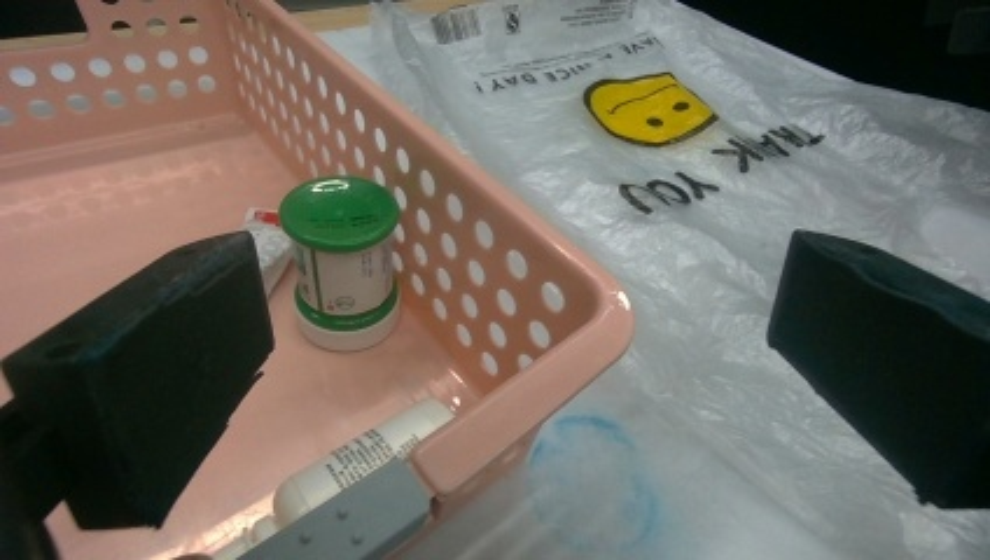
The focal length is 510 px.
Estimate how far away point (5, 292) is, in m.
0.196
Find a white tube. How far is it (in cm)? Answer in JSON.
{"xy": [360, 458], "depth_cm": 13.7}
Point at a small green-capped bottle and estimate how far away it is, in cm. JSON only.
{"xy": [342, 264], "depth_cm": 16.8}
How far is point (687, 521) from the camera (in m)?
0.171
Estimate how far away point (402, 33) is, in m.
0.382
